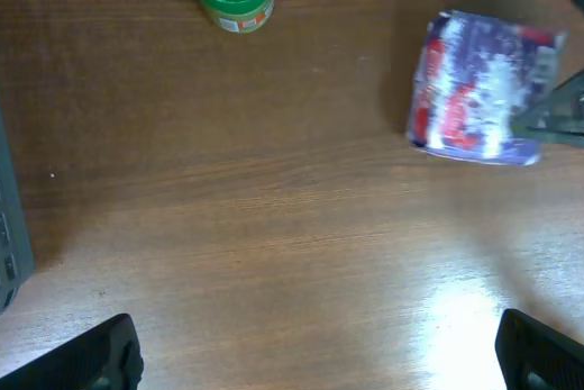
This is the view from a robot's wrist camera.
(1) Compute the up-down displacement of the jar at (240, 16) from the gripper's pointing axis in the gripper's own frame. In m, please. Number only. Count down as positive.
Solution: -0.079
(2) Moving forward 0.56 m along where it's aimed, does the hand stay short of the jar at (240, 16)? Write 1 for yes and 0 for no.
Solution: 0
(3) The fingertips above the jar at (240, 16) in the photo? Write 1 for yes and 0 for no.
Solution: 0
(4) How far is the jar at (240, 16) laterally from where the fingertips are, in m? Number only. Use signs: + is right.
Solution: -0.066
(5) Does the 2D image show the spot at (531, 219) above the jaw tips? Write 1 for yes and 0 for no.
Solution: 1
